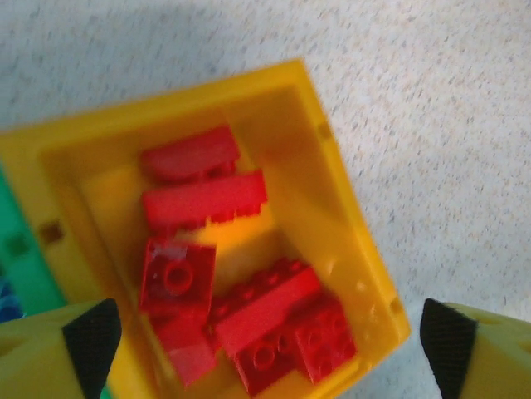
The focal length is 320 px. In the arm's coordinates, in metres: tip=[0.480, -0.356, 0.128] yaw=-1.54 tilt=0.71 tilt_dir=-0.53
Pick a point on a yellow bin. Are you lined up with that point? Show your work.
Yellow bin: pixel (78, 182)
Spot straight below the gripper: (212, 286)
Error right in the image: about -0.062 m
Error up in the image: about 0.050 m
Image right, in the arm's axes = (cos(yaw), sin(yaw)) = (cos(-1.54), sin(-1.54)) = (0.031, -1.000)
Image up, in the arm's axes = (-sin(yaw), cos(yaw)) = (1.000, 0.031)
Move = error right * image right + error up * image up = -0.062 * (0.031, -1.000) + 0.050 * (1.000, 0.031) = (0.048, 0.064) m
Target = tip + move = (0.480, -0.356) + (0.048, 0.064) = (0.528, -0.292) m
Distance to move = sqrt(0.048^2 + 0.064^2) = 0.080 m
Lined up (within 0.02 m)? 0.080 >= 0.02, so no
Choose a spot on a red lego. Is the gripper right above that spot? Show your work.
Red lego: pixel (203, 155)
Spot straight below the gripper: (212, 286)
Error right in the image: about -0.004 m
Error up in the image: about 0.065 m
Image right, in the arm's axes = (cos(yaw), sin(yaw)) = (cos(-1.54), sin(-1.54)) = (0.031, -1.000)
Image up, in the arm's axes = (-sin(yaw), cos(yaw)) = (1.000, 0.031)
Move = error right * image right + error up * image up = -0.004 * (0.031, -1.000) + 0.065 * (1.000, 0.031) = (0.065, 0.006) m
Target = tip + move = (0.480, -0.356) + (0.065, 0.006) = (0.545, -0.350) m
Distance to move = sqrt(0.065^2 + 0.006^2) = 0.065 m
Lined up (within 0.02 m)? 0.065 >= 0.02, so no
